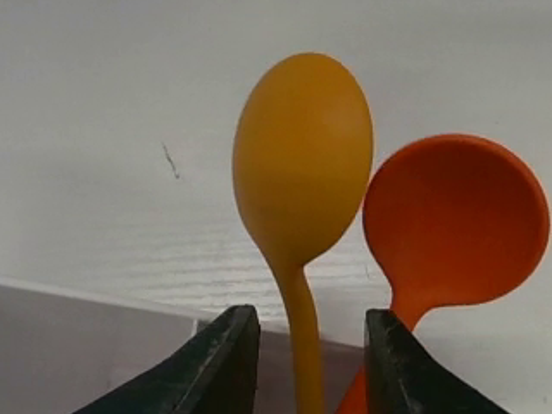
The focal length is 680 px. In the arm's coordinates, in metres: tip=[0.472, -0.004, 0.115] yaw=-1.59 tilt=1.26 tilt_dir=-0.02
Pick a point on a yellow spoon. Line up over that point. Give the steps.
Yellow spoon: pixel (302, 157)
Going straight down, the gripper lands at: (309, 321)
Gap right in the picture ≈ 0.000 m
Gap up in the picture ≈ 0.023 m
Picture right, in the arm's axes = (cos(yaw), sin(yaw)) = (cos(-1.59), sin(-1.59)) = (-0.019, -1.000)
Picture up, in the arm's axes = (-sin(yaw), cos(yaw)) = (1.000, -0.019)
Move = gap right * picture right + gap up * picture up = 0.000 * (-0.019, -1.000) + 0.023 * (1.000, -0.019) = (0.023, 0.000) m
Goal = tip + move = (0.472, -0.004) + (0.023, 0.000) = (0.495, -0.004) m
Distance to move = sqrt(0.023^2 + 0.000^2) = 0.023 m
Already lined up (within 0.02 m)? 0.023 >= 0.02, so no
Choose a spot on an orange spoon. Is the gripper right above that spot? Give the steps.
Orange spoon: pixel (456, 221)
Going straight down, the gripper lands at: (309, 321)
Gap right in the picture ≈ 0.033 m
Gap up in the picture ≈ 0.020 m
Picture right, in the arm's axes = (cos(yaw), sin(yaw)) = (cos(-1.59), sin(-1.59)) = (-0.019, -1.000)
Picture up, in the arm's axes = (-sin(yaw), cos(yaw)) = (1.000, -0.019)
Move = gap right * picture right + gap up * picture up = 0.033 * (-0.019, -1.000) + 0.020 * (1.000, -0.019) = (0.019, -0.033) m
Goal = tip + move = (0.472, -0.004) + (0.019, -0.033) = (0.491, -0.037) m
Distance to move = sqrt(0.019^2 + (-0.033)^2) = 0.038 m
Lined up (within 0.02 m)? 0.038 >= 0.02, so no
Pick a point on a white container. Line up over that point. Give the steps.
White container: pixel (33, 356)
Going straight down, the gripper lands at: (309, 321)
Gap right in the picture ≈ -0.068 m
Gap up in the picture ≈ -0.004 m
Picture right, in the arm's axes = (cos(yaw), sin(yaw)) = (cos(-1.59), sin(-1.59)) = (-0.019, -1.000)
Picture up, in the arm's axes = (-sin(yaw), cos(yaw)) = (1.000, -0.019)
Move = gap right * picture right + gap up * picture up = -0.068 * (-0.019, -1.000) + (-0.004) * (1.000, -0.019) = (-0.003, 0.068) m
Goal = tip + move = (0.472, -0.004) + (-0.003, 0.068) = (0.469, 0.064) m
Distance to move = sqrt((-0.003)^2 + 0.068^2) = 0.068 m
Already lined up (within 0.02 m)? 0.068 >= 0.02, so no
